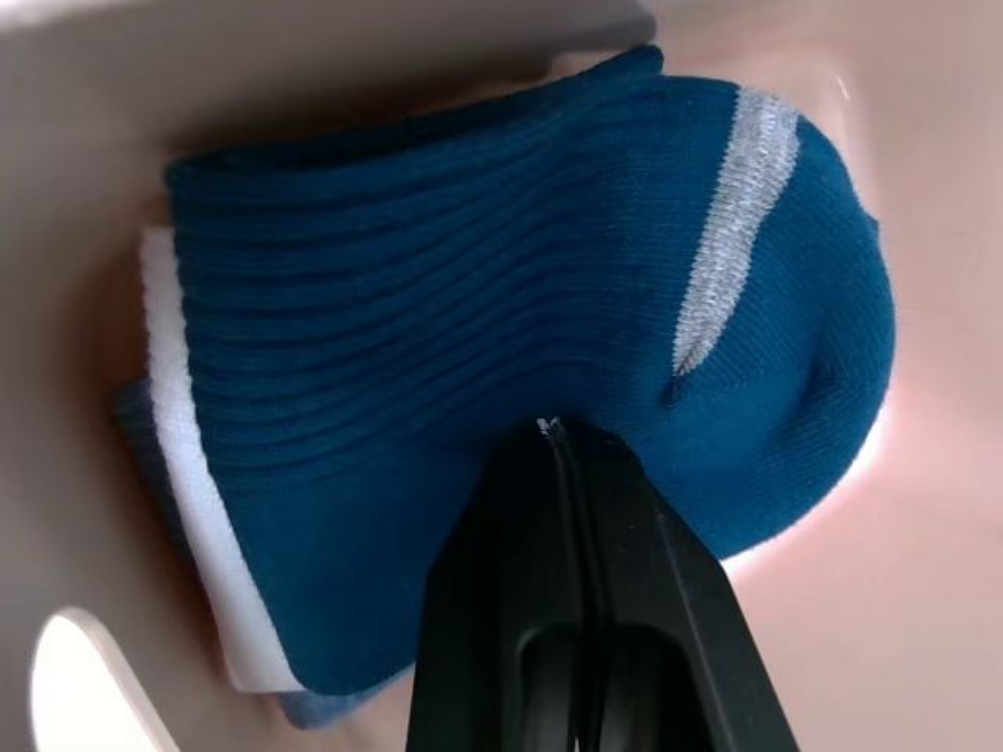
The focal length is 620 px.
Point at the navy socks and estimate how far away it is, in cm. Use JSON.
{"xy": [516, 329], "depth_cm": 8.8}
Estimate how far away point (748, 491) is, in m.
0.10
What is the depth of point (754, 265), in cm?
9.2
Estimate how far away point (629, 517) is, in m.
0.07
